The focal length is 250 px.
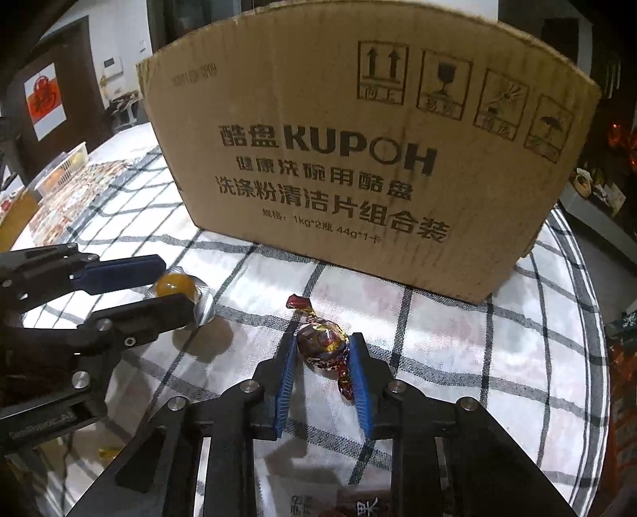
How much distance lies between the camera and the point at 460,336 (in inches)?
5.11

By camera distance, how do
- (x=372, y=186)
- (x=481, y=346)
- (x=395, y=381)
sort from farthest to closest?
(x=481, y=346) → (x=372, y=186) → (x=395, y=381)

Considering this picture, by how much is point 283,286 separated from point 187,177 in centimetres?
10.1

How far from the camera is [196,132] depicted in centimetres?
10.7

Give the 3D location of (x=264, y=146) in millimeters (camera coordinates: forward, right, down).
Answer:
(104, -27, -61)

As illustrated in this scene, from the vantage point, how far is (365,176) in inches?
3.93

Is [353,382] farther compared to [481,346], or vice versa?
[481,346]

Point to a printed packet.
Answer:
(358,505)

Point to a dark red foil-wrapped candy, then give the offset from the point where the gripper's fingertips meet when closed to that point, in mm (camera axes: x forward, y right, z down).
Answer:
[321,343], offset (-14, -1, -3)

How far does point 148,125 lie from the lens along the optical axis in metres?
0.580

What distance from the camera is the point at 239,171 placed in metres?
0.123

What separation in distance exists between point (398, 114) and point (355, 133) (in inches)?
0.77

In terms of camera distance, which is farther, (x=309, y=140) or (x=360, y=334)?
(x=360, y=334)

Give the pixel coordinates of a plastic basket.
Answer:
(68,163)

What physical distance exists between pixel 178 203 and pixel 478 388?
30.5cm

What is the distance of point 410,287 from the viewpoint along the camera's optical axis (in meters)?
0.153

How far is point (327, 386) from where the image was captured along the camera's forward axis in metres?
0.118

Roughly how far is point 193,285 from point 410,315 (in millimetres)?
125

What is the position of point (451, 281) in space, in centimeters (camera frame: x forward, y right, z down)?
(13.1, 7.6, 0.4)

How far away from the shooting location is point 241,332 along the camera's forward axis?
137 millimetres
